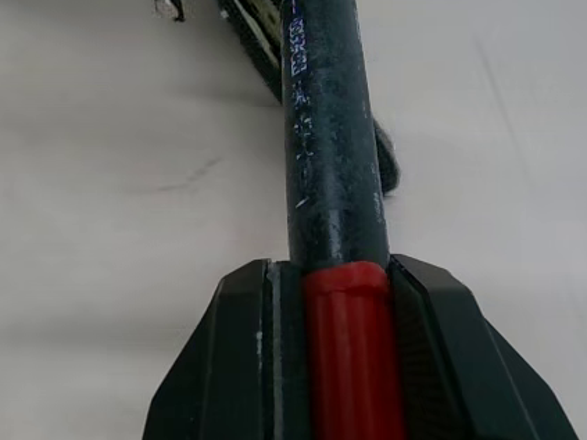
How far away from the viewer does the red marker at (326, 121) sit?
10.5 centimetres.

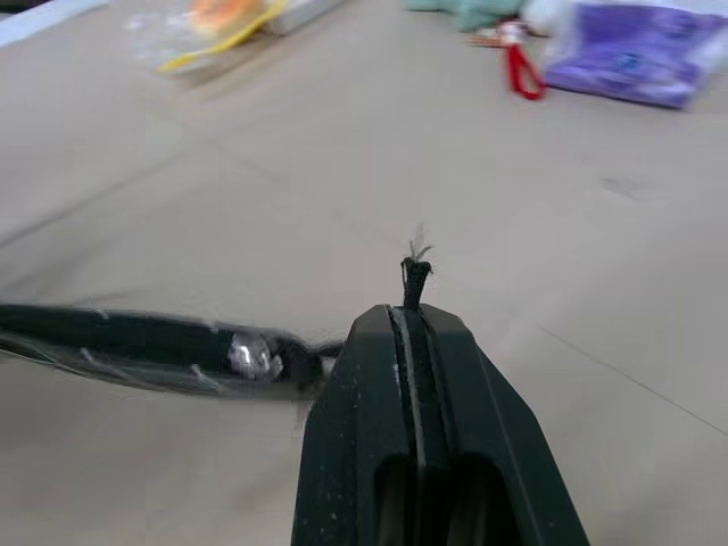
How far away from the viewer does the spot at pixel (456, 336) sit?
7.4 centimetres.

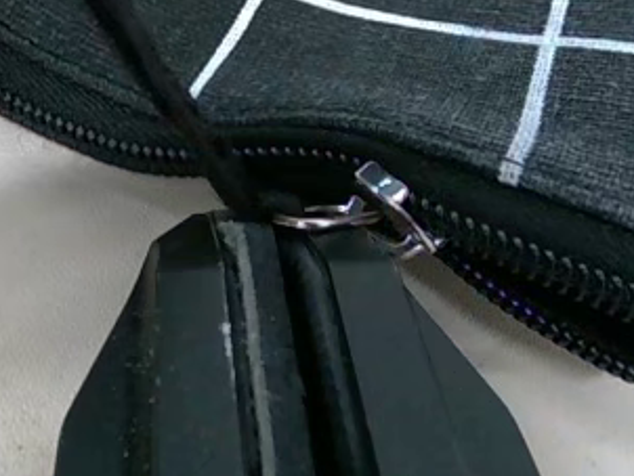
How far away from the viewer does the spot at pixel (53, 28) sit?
9.2 centimetres.

